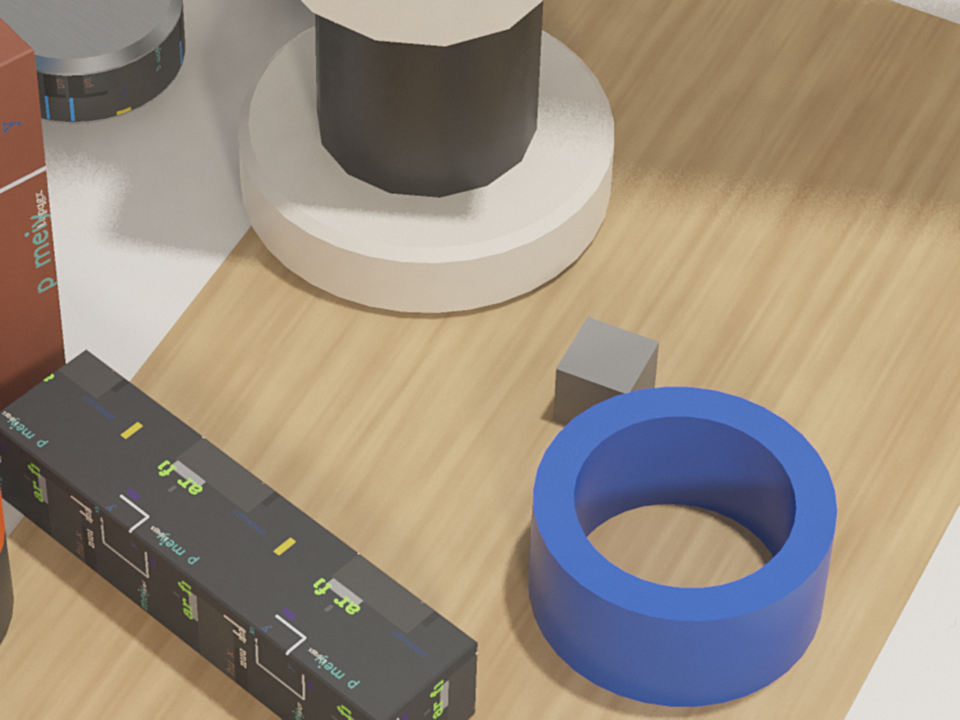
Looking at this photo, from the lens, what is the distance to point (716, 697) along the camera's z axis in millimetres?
1150

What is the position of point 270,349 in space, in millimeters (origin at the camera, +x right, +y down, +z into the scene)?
(-78, -4, 1257)

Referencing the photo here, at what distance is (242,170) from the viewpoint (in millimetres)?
1288

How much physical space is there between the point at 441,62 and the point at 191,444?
0.166 meters

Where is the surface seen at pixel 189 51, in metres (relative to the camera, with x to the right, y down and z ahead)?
(-0.118, -0.125, 1.366)

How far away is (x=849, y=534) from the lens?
120.4cm

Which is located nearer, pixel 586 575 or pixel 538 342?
pixel 586 575

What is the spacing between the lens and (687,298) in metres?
1.280

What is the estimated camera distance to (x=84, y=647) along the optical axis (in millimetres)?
1163

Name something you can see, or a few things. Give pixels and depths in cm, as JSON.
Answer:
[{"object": "block", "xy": [602, 368], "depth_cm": 121.6}]

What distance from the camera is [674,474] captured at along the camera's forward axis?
119.9 cm

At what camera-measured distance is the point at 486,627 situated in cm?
117.2

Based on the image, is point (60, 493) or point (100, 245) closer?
point (60, 493)

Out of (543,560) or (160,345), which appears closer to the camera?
(543,560)

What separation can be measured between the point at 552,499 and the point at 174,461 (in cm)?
13.2

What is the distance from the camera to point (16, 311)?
1179 mm

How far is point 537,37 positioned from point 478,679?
0.247 metres

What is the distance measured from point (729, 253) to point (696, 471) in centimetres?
12.9
